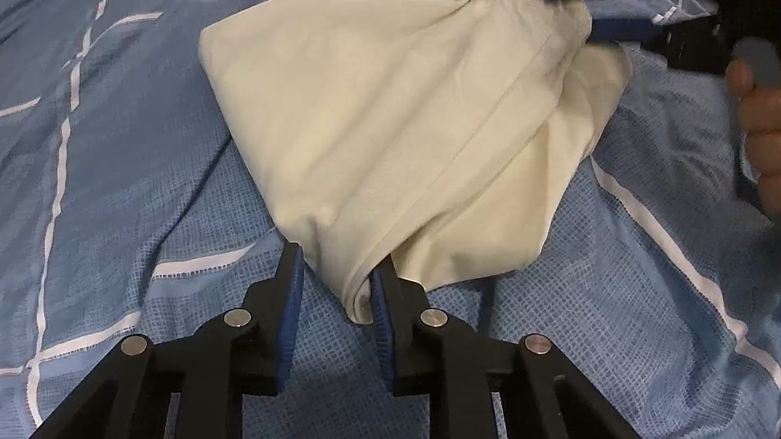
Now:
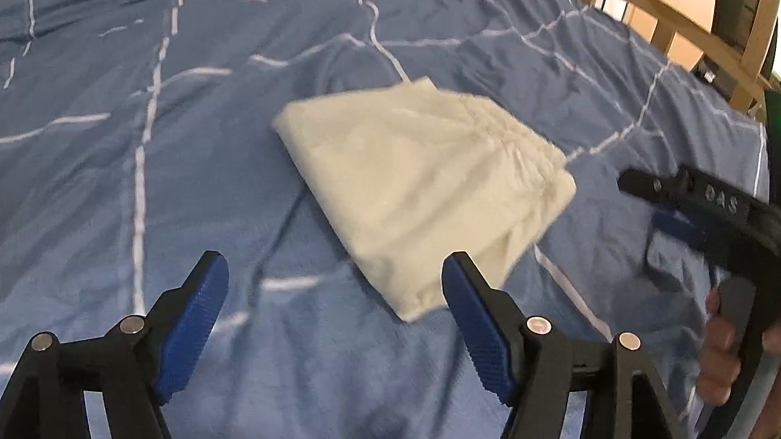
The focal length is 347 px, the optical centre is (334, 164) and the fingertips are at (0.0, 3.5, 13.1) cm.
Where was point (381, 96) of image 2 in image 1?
out of view
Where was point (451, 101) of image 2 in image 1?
out of view
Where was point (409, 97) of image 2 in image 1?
out of view
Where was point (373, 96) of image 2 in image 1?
out of view
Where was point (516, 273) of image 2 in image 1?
[571, 205]
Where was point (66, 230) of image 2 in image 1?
out of view
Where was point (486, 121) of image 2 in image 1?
out of view
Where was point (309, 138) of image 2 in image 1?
[219, 60]
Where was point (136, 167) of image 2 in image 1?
[61, 143]
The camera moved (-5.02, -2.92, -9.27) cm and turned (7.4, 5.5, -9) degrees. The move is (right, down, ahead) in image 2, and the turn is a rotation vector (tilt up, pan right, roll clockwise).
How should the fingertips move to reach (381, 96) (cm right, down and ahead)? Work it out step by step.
Match in image 1: out of view, so can't triangulate
Depth ≈ 33.6 cm
Right of the camera = (x − centre x) × depth / focal length = (381 − 334) × 33.6 / 347 = 4.6 cm
Down from the camera = (y − centre y) × depth / focal length = (96 − 164) × 33.6 / 347 = -6.6 cm
Offset = (right, down, depth) − fingertips = (4.6, -6.6, 33.6) − (0.0, 3.5, 13.1) = (4.6, -10.1, 20.5) cm
Would the fingertips close on that exact spot? no
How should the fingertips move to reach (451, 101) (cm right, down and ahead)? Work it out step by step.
Match in image 1: out of view, so can't triangulate
Depth ≈ 33.1 cm
Right of the camera ≈ 11.7 cm
Down from the camera ≈ -6.3 cm
Offset = (right, down, depth) − fingertips = (11.7, -6.3, 33.1) − (0.0, 3.5, 13.1) = (11.7, -9.8, 20.0) cm
Would the fingertips close on that exact spot? no
